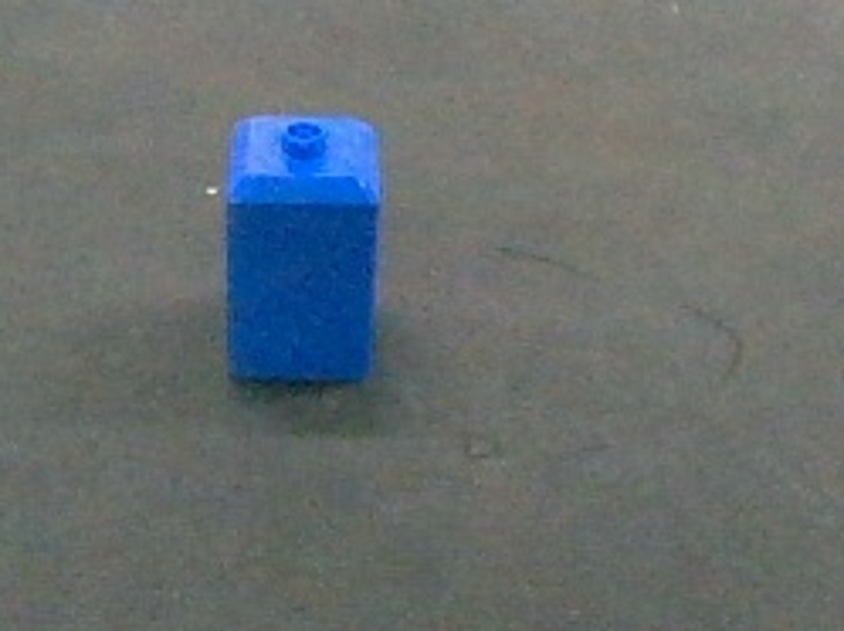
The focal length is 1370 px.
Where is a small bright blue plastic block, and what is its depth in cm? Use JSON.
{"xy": [303, 249], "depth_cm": 40.4}
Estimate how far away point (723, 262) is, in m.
0.497
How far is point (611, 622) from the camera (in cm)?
35.6
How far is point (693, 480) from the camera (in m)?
0.401
